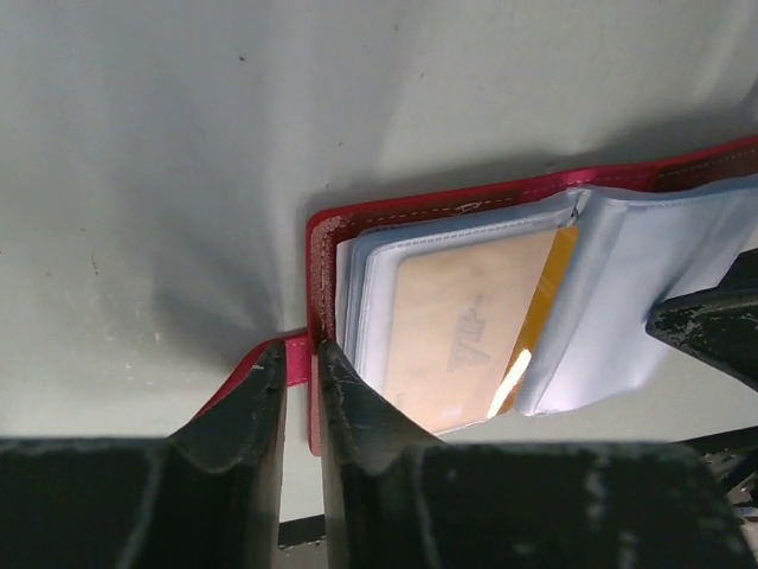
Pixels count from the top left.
Q: From the camera's viewpoint, would 'go left of the wallet seen at <745, 157>' be a good hint for finding the gold credit card seen at <466, 287>?
A: yes
Q: Seen from the reverse side of a transparent slide of this photo, which side of the gold credit card seen at <466, 287> is the wallet seen at <745, 157> on: left or right?
A: left
Q: With a gradient filter shading the lower part of the frame, which of the wallet seen at <745, 157> or the gold credit card seen at <466, 287> receives heavier shading?
A: the gold credit card
